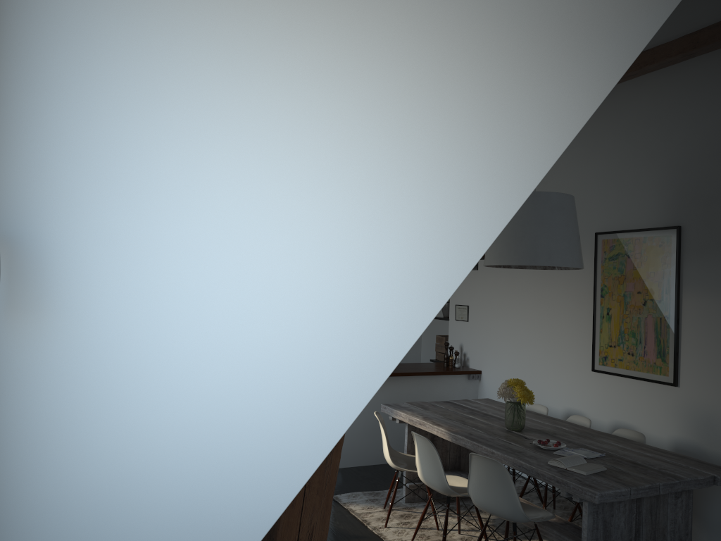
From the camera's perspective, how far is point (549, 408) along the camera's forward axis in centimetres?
577

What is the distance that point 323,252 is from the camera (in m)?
1.18

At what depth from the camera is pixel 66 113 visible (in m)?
0.99

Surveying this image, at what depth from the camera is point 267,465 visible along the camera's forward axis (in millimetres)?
1128

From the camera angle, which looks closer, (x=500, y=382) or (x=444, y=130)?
(x=444, y=130)

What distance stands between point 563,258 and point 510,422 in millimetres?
1213

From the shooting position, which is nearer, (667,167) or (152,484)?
(152,484)

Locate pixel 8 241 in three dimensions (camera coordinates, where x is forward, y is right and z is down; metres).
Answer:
(0.96, -0.54, -0.04)

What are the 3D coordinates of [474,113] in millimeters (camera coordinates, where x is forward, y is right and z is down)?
(1328, 242, -333)

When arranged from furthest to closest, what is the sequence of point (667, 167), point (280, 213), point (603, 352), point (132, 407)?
point (603, 352) → point (667, 167) → point (280, 213) → point (132, 407)

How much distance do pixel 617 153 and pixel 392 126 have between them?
451cm

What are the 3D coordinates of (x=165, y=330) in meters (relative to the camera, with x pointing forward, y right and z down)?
(1.05, -0.33, 0.10)

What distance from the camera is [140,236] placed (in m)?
1.04

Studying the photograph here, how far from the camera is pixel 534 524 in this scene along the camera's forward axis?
3840 mm

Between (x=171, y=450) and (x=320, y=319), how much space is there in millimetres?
344

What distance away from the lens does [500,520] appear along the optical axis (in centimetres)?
482

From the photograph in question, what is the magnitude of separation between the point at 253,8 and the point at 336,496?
15.4 feet

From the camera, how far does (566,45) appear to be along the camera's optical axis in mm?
1439

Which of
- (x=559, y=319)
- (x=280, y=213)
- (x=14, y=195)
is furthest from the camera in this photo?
(x=559, y=319)

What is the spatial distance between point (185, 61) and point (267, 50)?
15 centimetres

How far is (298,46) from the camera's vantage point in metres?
1.16

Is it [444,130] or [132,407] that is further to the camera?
[444,130]

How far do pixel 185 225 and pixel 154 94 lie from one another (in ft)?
0.74
